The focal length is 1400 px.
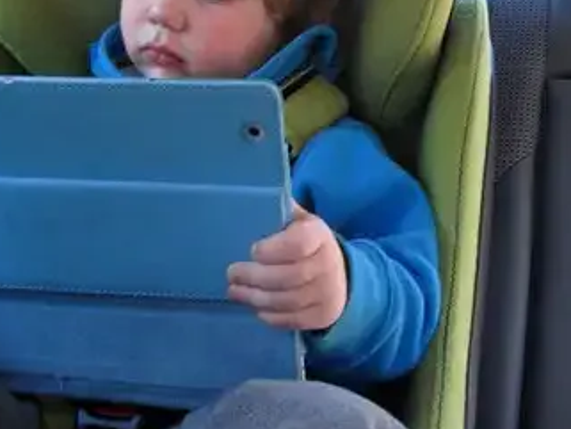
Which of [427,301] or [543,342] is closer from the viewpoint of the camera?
[427,301]

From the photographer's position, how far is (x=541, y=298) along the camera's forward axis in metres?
1.61

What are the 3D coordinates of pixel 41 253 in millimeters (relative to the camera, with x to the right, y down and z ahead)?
(-185, 30, 1090)

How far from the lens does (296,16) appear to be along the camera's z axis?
137cm

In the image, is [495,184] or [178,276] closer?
[178,276]

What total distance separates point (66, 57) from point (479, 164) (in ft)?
1.56

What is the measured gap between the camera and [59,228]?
107cm

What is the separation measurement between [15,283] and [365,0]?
450 millimetres

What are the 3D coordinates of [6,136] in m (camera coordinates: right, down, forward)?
(-0.20, -0.06, 1.04)

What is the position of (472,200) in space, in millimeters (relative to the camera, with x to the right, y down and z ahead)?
(168, -13, 1252)

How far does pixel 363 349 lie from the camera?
1.15m

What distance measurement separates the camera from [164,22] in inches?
50.5

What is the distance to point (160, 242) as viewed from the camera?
1049 millimetres

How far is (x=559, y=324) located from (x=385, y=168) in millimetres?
439

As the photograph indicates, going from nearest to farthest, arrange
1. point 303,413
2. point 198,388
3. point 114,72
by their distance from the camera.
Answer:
point 303,413
point 198,388
point 114,72

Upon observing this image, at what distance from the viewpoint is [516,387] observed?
5.24 feet

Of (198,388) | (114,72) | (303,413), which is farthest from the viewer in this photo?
(114,72)

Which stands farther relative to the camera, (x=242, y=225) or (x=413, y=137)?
(x=413, y=137)

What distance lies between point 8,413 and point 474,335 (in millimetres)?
447

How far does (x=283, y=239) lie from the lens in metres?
1.02

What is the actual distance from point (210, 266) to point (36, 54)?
52 cm

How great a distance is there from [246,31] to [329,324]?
0.35 m

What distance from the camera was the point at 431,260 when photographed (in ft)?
3.98
